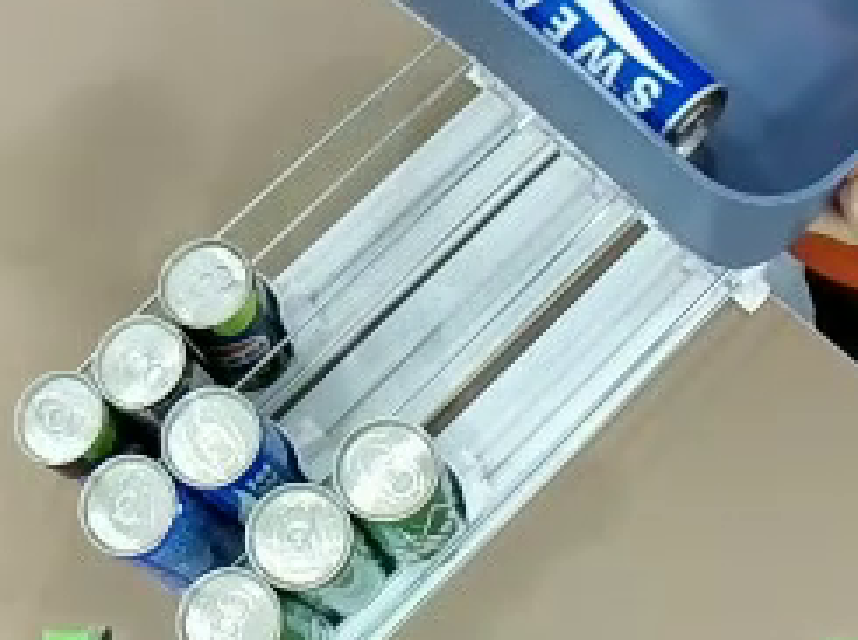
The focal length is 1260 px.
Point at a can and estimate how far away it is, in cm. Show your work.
Position in the image: (313, 550)
Edges: (280, 585), (350, 515)
Apparent size = sqrt((350 - 280)^2 + (585 - 515)^2) = 99 px
Physical size: about 4.7 cm
Distance from the camera = focal length * physical size / apparent size = 1260 * 4.7 / 99 = 59.8 cm
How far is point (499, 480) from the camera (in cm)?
72.7
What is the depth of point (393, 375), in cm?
75.8
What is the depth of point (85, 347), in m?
0.80
